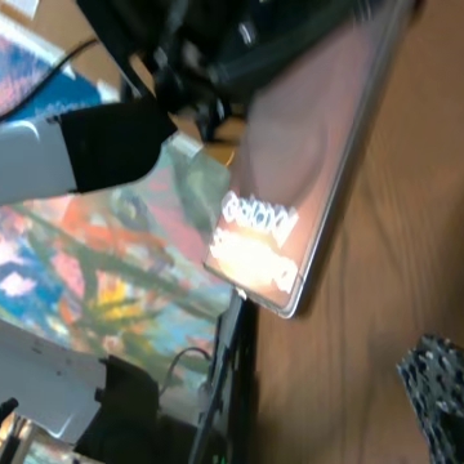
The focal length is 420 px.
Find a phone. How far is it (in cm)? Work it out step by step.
Position in the image: (312, 111)
Endpoints: (247, 296), (344, 25)
Span in pixels = √((344 − 247)² + (296 − 25)²) = 288 px
Real span ≈ 11.0 cm
Distance = focal length × real span / span in pixels = 420 × 11.0 / 288 = 16.0 cm
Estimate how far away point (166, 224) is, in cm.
102.2
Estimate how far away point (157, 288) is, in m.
1.197
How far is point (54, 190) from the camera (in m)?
0.281
